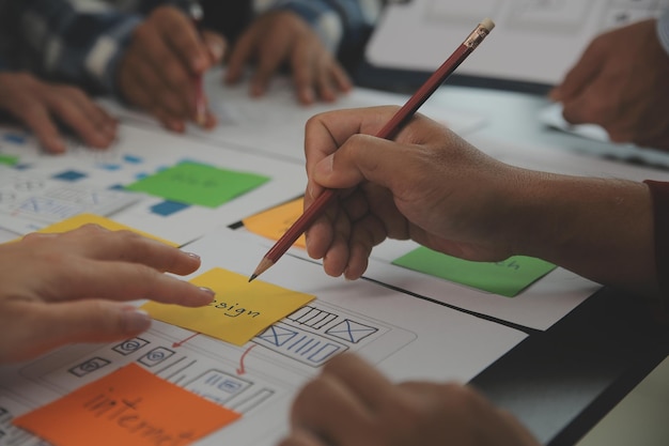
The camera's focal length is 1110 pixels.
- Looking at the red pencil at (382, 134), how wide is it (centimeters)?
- 0.7 centimeters
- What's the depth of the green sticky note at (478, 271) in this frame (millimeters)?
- 619 millimeters
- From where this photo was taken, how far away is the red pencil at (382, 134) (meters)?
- 0.601 meters
